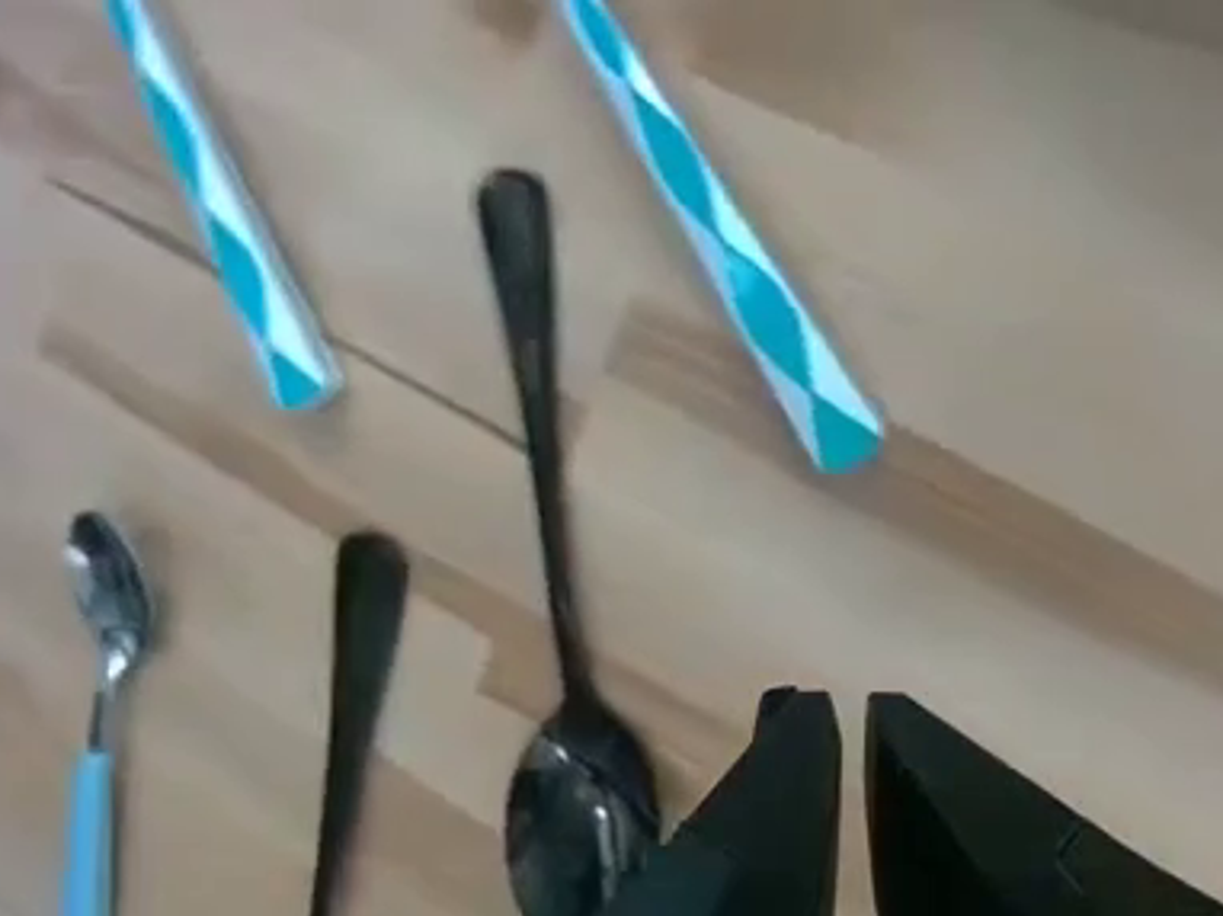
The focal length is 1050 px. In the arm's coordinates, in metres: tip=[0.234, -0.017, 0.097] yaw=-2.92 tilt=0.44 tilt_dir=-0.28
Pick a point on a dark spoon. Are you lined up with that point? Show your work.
Dark spoon: at (552, 610)
Where the gripper would land: (1025, 593)
Offset right in the image ≈ -0.104 m
Offset up in the image ≈ -0.010 m
Image right, in the arm's axes = (cos(yaw), sin(yaw)) = (cos(-2.92), sin(-2.92)) = (-0.976, -0.220)
Image up, in the arm's axes = (-sin(yaw), cos(yaw)) = (0.220, -0.976)
Move = offset right · image right + offset up · image up = -0.104 · (-0.976, -0.220) + (-0.010) · (0.220, -0.976) = (0.099, 0.033) m
New position = tip + move = (0.234, -0.017) + (0.099, 0.033) = (0.333, 0.016) m
Distance to move = √(0.099² + 0.033²) = 0.104 m
Lined up (within 0.02 m)? 0.104 ≥ 0.02, so no
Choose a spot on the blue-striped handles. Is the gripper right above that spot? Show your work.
Blue-striped handles: at (712, 229)
Where the gripper would land: (1025, 593)
Offset right in the image ≈ -0.059 m
Offset up in the image ≈ 0.069 m
Image right, in the arm's axes = (cos(yaw), sin(yaw)) = (cos(-2.92), sin(-2.92)) = (-0.976, -0.220)
Image up, in the arm's axes = (-sin(yaw), cos(yaw)) = (0.220, -0.976)
Move = offset right · image right + offset up · image up = -0.059 · (-0.976, -0.220) + 0.069 · (0.220, -0.976) = (0.073, -0.054) m
New position = tip + move = (0.234, -0.017) + (0.073, -0.054) = (0.307, -0.071) m
Distance to move = √(0.073² + (-0.054)²) = 0.091 m
Lined up (within 0.02 m)? 0.091 ≥ 0.02, so no
